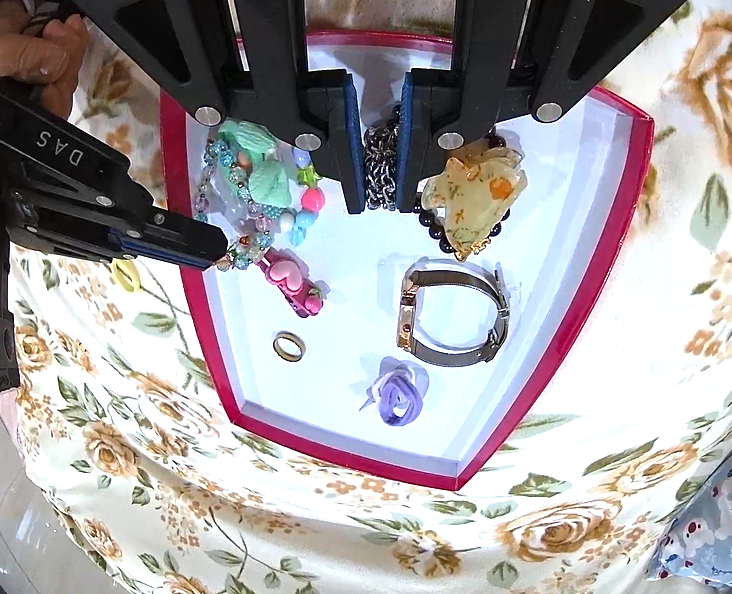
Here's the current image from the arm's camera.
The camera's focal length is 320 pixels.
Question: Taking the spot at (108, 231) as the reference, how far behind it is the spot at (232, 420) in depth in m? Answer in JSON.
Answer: {"answer_m": 0.145}

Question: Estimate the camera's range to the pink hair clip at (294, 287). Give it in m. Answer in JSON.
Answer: {"answer_m": 0.173}

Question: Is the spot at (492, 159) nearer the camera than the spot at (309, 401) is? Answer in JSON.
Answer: {"answer": true}

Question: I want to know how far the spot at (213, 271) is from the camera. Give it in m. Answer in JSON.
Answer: {"answer_m": 0.199}

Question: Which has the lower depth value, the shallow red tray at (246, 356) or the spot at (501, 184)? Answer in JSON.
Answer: {"answer": "spot at (501, 184)"}

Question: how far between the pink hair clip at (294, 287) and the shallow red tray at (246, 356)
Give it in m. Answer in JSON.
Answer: {"answer_m": 0.104}

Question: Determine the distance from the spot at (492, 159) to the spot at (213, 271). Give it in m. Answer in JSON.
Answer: {"answer_m": 0.179}

